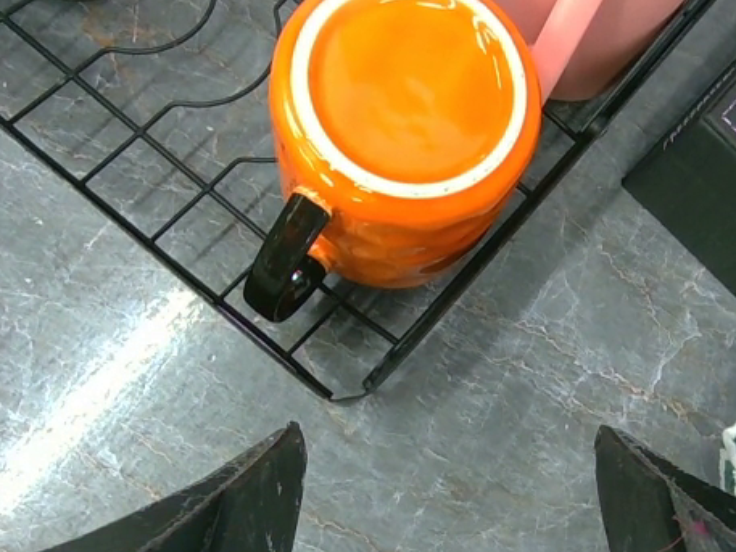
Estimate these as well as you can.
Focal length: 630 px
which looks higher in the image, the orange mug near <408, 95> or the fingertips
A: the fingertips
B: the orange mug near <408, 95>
B

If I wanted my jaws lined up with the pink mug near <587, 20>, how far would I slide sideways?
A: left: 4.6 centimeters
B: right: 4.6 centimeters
B

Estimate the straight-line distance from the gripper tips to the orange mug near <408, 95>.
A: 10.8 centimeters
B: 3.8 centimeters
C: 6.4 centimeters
A

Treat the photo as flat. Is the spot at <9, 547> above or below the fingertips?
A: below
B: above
A

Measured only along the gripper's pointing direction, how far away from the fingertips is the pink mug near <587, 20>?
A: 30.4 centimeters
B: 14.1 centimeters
B

